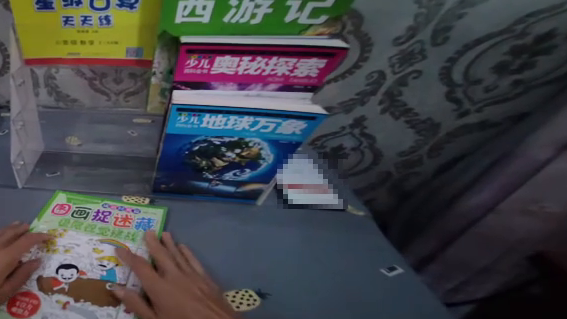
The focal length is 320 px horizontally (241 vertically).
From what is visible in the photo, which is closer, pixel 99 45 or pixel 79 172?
pixel 99 45

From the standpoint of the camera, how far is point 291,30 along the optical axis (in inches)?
14.96

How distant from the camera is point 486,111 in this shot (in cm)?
100.7

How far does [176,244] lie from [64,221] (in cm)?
14.5

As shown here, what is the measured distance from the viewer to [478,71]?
897 mm

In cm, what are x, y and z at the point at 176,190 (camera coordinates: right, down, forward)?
(-12.8, 5.9, 45.7)

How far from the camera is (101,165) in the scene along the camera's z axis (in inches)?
17.79

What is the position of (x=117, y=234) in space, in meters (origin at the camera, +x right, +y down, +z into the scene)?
(-0.175, 0.126, 0.360)

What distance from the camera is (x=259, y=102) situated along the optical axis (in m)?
0.380

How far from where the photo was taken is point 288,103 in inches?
15.36

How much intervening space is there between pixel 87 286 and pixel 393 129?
0.821 m

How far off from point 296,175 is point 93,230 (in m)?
0.368

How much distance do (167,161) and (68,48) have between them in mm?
238

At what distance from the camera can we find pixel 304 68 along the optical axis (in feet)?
1.248

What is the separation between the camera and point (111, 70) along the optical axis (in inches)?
23.75

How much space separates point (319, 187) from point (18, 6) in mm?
530

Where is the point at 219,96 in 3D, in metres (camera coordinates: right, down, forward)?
(-0.056, -0.090, 0.367)

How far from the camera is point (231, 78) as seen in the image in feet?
1.203

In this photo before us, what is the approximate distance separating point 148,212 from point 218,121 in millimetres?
184
